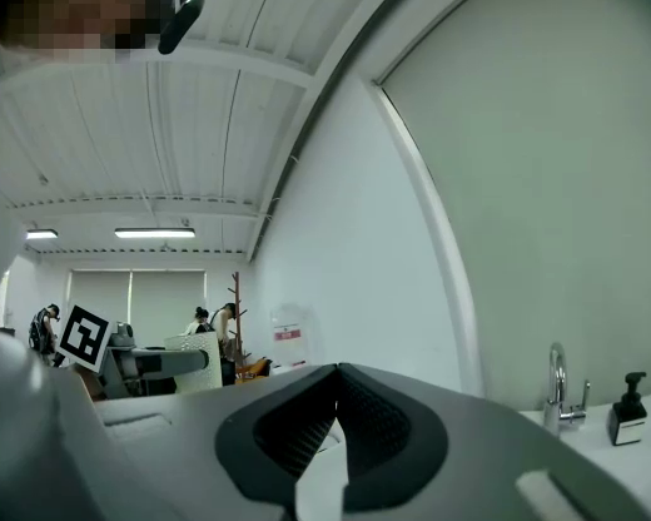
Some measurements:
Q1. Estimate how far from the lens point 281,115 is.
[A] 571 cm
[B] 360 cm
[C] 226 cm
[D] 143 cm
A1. [D] 143 cm

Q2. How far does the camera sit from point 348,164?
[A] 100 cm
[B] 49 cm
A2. [A] 100 cm

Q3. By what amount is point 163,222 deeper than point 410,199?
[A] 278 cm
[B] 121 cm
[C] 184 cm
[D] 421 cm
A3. [C] 184 cm

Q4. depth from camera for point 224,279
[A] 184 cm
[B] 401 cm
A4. [B] 401 cm

